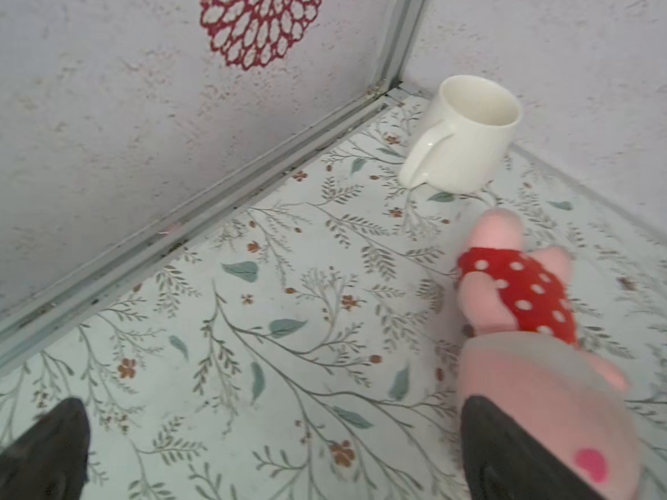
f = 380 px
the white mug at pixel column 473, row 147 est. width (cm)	8.5
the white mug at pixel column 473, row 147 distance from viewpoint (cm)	36.7
